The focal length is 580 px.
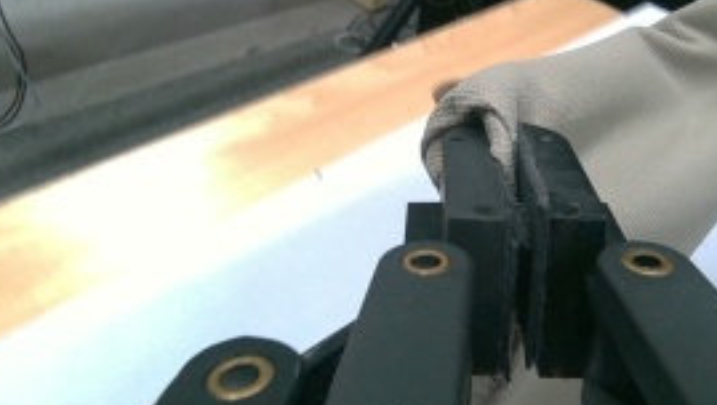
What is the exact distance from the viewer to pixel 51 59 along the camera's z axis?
1.610 metres

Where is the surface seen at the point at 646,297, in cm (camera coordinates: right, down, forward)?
(3.3, 1.1, 6.3)

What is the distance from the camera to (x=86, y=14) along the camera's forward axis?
1.780 meters

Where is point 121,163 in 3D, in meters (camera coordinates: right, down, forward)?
(-0.139, -0.024, 0.366)

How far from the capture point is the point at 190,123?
1.461 metres

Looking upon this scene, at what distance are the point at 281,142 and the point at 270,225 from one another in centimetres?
9.4

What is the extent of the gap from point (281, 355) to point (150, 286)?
0.764 ft

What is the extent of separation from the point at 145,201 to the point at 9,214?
66 millimetres

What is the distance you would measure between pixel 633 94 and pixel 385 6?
189.2 centimetres

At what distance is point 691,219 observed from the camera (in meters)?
0.137

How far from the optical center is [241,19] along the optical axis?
1.817 m

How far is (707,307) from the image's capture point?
60 mm

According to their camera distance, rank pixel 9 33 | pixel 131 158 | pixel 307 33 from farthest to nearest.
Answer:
pixel 307 33, pixel 9 33, pixel 131 158

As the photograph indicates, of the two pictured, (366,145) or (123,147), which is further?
(123,147)

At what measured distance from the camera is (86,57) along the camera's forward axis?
5.327 feet

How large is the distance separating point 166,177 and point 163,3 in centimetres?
168.0

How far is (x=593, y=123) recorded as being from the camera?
0.444ft

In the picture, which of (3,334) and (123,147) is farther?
(123,147)

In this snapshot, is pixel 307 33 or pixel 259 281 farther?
pixel 307 33

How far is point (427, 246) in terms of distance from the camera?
0.077 m

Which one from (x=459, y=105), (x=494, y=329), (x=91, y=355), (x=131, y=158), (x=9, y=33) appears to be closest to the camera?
(x=494, y=329)

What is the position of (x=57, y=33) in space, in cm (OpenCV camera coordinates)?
(-82.2, -47.2, 169.6)

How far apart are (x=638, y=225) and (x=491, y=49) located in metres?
0.386
